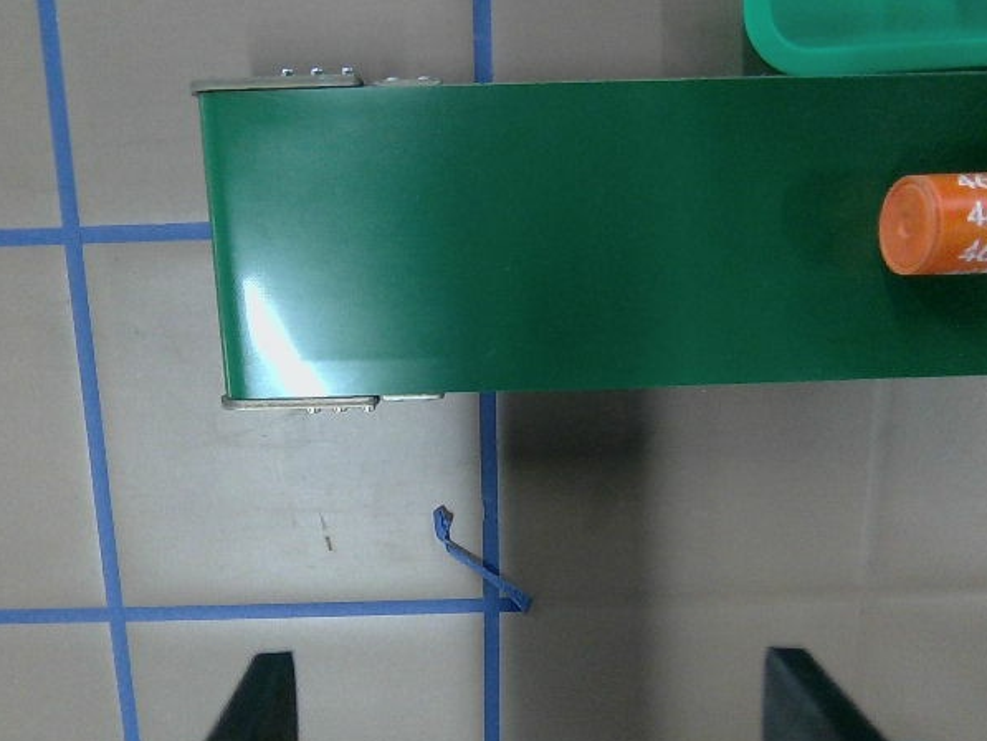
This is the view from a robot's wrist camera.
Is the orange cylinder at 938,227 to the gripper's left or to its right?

Right, I think.

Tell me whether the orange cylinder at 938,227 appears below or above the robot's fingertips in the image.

In the image, the orange cylinder at 938,227 is above the robot's fingertips.

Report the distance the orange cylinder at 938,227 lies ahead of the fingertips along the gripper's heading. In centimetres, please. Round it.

The orange cylinder at 938,227 is 18 centimetres ahead.

